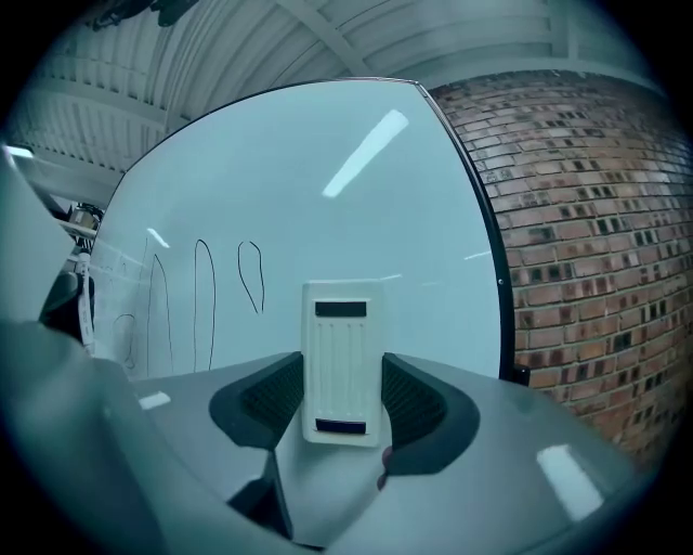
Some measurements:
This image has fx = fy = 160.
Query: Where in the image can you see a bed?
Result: Can't see any bed
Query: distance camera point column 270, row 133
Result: 19.4 cm
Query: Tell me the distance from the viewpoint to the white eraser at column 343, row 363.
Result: 9.1 cm
